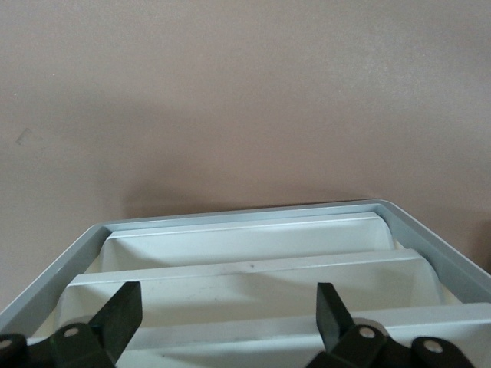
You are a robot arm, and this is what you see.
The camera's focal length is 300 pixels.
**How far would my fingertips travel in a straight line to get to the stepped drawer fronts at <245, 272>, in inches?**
~1.6 in

